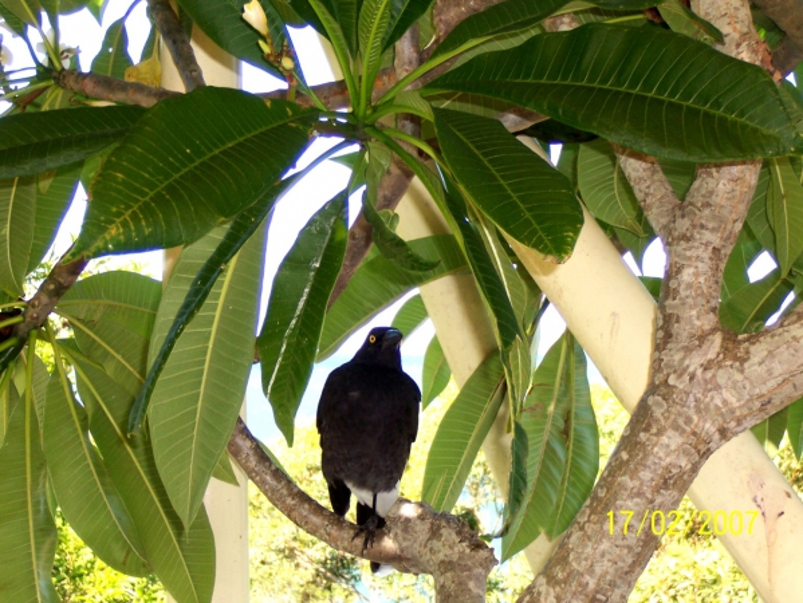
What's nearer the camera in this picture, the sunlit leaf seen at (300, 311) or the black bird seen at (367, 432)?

the sunlit leaf

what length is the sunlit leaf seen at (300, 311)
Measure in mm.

~281 mm

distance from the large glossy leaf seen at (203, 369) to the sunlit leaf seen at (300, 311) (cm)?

~17.5 cm

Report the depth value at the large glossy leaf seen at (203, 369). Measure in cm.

~158.2 cm

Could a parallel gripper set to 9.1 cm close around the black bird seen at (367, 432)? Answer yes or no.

no

